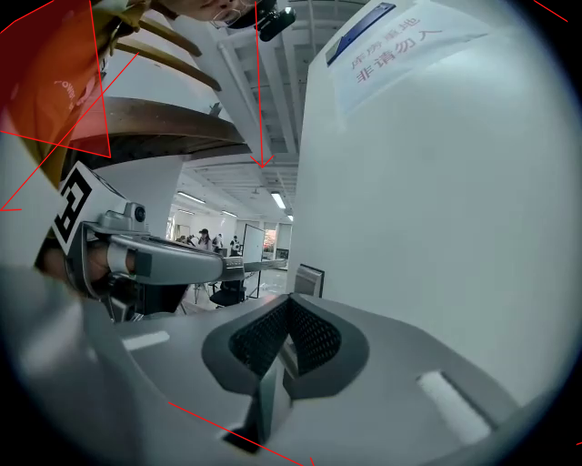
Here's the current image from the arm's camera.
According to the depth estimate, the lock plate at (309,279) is 22.8 cm from the camera.
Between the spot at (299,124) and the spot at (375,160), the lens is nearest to the spot at (375,160).
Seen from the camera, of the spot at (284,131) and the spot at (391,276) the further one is the spot at (284,131).
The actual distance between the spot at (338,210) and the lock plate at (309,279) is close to 12.5 cm.
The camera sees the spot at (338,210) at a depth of 20.6 cm.
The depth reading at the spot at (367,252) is 14.9 cm.
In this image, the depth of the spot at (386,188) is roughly 13.9 cm.
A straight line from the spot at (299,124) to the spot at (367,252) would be 132.6 cm long.
